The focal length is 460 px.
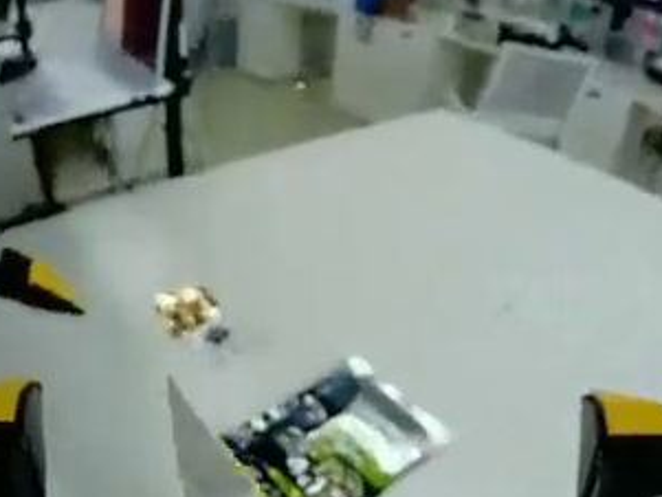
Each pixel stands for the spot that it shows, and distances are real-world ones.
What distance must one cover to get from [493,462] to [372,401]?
11.8 centimetres

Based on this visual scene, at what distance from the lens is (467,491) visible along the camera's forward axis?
1.051ft

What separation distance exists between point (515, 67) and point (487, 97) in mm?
165

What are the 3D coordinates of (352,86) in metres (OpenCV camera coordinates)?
(0.152, -1.063, 2.948)

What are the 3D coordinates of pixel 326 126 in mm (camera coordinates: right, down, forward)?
(-25, -780, 2915)

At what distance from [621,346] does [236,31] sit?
4126 millimetres

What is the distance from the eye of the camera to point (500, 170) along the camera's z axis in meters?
0.830

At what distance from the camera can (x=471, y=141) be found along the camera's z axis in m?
0.941

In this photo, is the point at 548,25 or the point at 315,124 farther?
the point at 548,25

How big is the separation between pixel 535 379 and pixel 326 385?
20.5 cm

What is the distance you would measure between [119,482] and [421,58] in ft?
8.603

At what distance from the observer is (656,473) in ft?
0.209

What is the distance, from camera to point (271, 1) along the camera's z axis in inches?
130.31

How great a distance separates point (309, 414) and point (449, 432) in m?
0.119

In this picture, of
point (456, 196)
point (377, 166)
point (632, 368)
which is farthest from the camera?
point (377, 166)

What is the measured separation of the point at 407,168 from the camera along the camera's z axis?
31.39 inches

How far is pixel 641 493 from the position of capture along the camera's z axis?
0.061 metres

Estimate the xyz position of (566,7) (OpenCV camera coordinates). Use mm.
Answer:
(2076, -1993, 3257)

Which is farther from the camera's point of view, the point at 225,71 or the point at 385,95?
the point at 225,71

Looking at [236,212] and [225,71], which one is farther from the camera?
[225,71]

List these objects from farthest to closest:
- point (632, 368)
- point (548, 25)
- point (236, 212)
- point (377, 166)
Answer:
point (548, 25) → point (377, 166) → point (236, 212) → point (632, 368)

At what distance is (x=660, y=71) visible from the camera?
245.6 cm

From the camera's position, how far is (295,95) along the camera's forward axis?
134.09 inches
